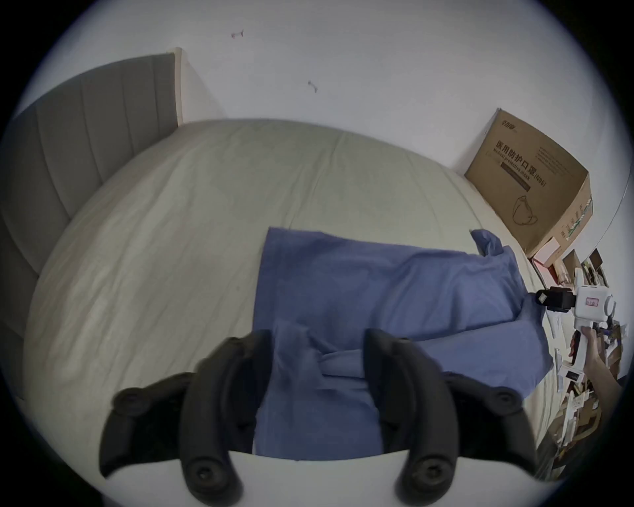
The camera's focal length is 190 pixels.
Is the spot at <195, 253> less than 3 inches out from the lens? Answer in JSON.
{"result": false}
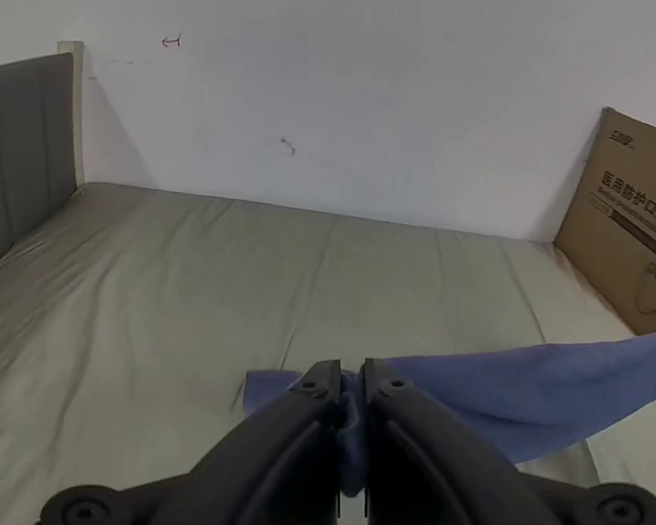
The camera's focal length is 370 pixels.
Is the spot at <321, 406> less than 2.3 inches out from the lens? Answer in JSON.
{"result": false}
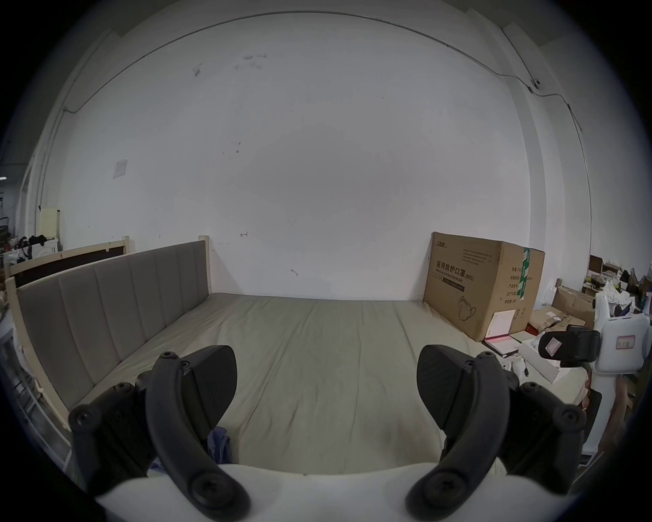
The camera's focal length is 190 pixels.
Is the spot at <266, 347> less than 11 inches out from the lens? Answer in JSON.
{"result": false}
